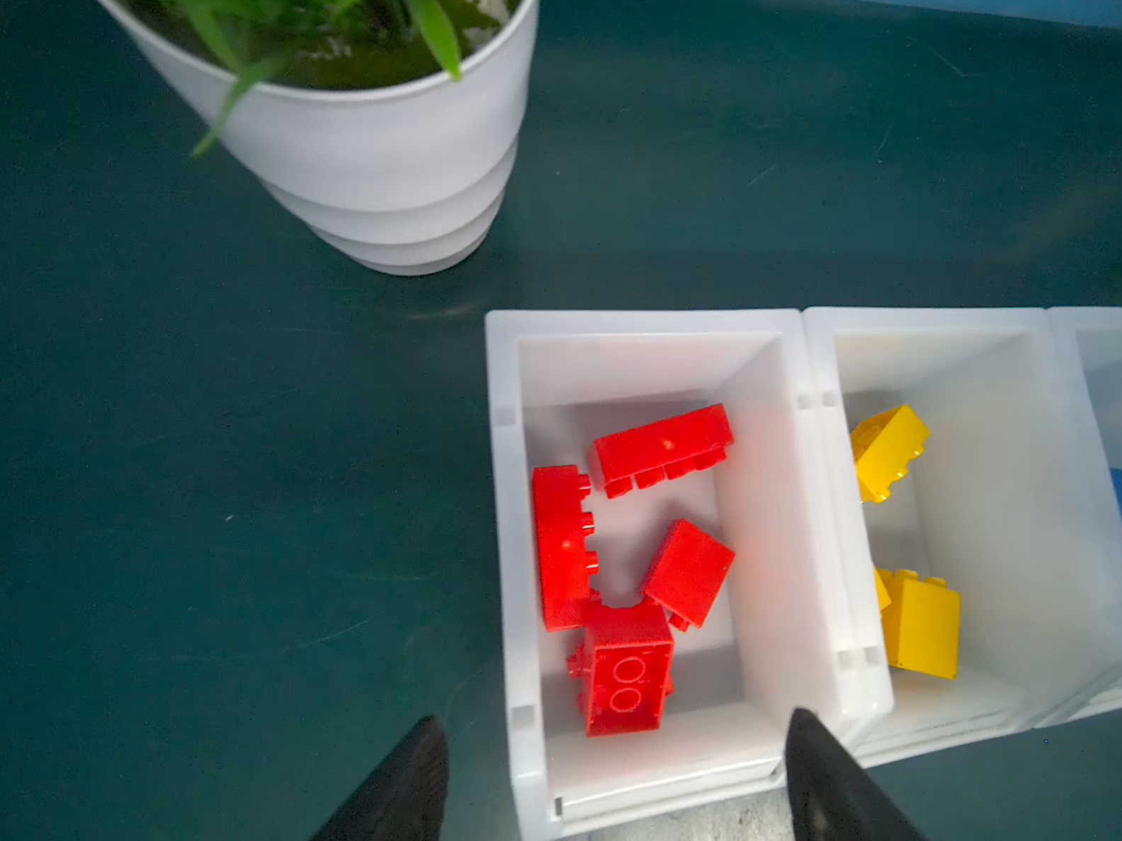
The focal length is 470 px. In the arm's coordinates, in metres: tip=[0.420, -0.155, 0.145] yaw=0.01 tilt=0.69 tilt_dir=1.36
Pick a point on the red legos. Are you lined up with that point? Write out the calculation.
Red legos: pixel (664, 447)
Spot straight below the gripper: (558, 635)
Gap right in the picture ≈ 0.044 m
Gap up in the picture ≈ 0.078 m
Picture right, in the arm's axes = (cos(yaw), sin(yaw)) = (cos(0.01), sin(0.01)) = (1.000, 0.010)
Picture up, in the arm's axes = (-sin(yaw), cos(yaw)) = (-0.010, 1.000)
Move = gap right * picture right + gap up * picture up = 0.044 * (1.000, 0.010) + 0.078 * (-0.010, 1.000) = (0.043, 0.078) m
Goal = tip + move = (0.420, -0.155) + (0.043, 0.078) = (0.463, -0.077) m
Distance to move = sqrt(0.043^2 + 0.078^2) = 0.089 m
Lined up (within 0.02 m)? 0.089 >= 0.02, so no
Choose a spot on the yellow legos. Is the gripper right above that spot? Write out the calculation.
Yellow legos: pixel (920, 624)
Spot straight below the gripper: (558, 635)
Gap right in the picture ≈ 0.166 m
Gap up in the picture ≈ 0.003 m
Picture right, in the arm's axes = (cos(yaw), sin(yaw)) = (cos(0.01), sin(0.01)) = (1.000, 0.010)
Picture up, in the arm's axes = (-sin(yaw), cos(yaw)) = (-0.010, 1.000)
Move = gap right * picture right + gap up * picture up = 0.166 * (1.000, 0.010) + 0.003 * (-0.010, 1.000) = (0.166, 0.005) m
Goal = tip + move = (0.420, -0.155) + (0.166, 0.005) = (0.586, -0.150) m
Distance to move = sqrt(0.166^2 + 0.005^2) = 0.166 m
Lined up (within 0.02 m)? 0.166 >= 0.02, so no
